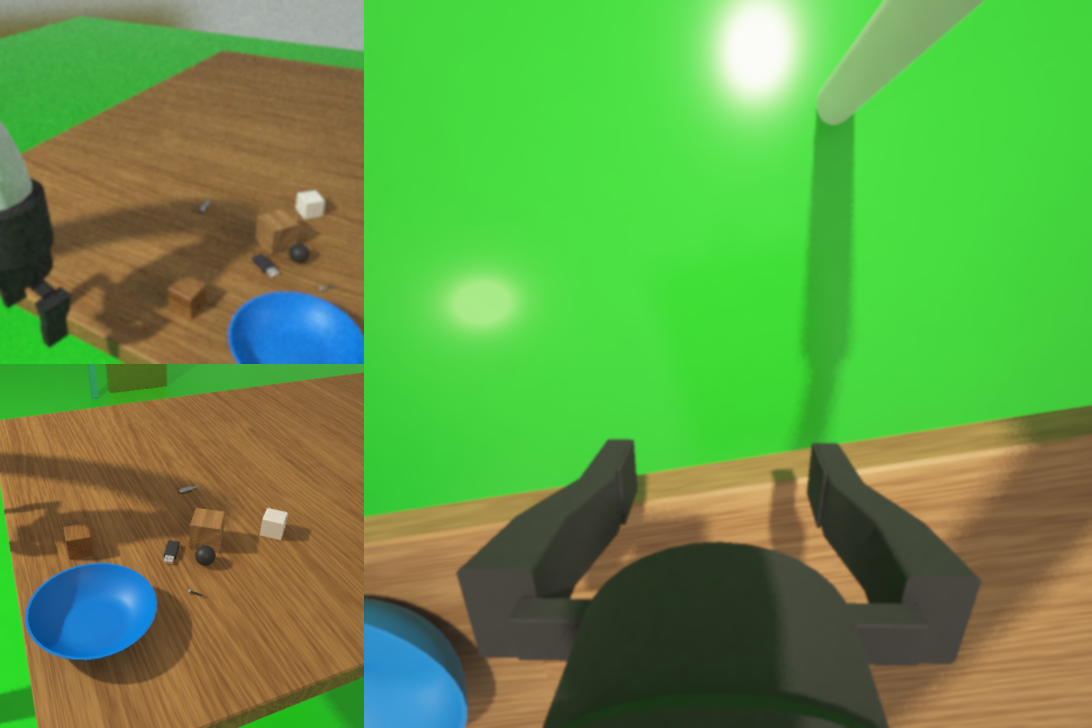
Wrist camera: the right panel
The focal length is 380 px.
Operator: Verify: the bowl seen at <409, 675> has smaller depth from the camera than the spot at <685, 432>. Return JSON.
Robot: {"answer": true}
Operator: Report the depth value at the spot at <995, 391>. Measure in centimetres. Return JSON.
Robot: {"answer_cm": 115.2}
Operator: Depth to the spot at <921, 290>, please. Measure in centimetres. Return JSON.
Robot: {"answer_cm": 104.2}
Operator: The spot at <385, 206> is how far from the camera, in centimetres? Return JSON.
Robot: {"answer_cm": 96.4}
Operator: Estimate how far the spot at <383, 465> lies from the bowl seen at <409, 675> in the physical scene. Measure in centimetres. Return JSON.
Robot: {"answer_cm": 135.3}
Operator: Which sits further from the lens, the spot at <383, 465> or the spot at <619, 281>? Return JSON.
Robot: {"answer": "spot at <383, 465>"}
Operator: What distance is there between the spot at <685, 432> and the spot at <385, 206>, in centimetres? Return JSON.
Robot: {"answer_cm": 99.9}
